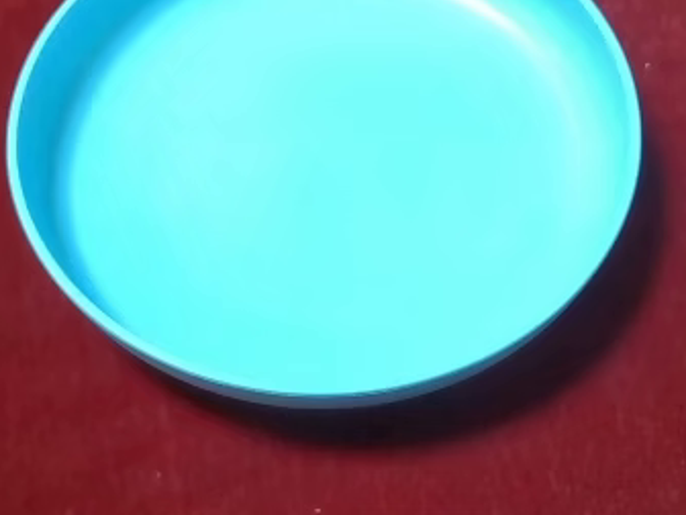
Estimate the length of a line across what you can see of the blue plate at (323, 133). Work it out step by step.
Physical size ≈ 20.7 cm
Opposite edges: (9, 148), (640, 148)
Apparent size = 640 - 9 = 631 px
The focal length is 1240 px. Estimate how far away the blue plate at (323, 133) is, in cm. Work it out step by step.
Depth = focal length · physical size / apparent size = 1240 · 20.7 / 631 = 40.7 cm
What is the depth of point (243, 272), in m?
0.415
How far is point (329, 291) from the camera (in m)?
0.410
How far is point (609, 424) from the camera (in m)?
0.388
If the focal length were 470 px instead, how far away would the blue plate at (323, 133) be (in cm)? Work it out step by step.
Depth = focal length · physical size / apparent size = 470 · 20.7 / 631 = 15.4 cm
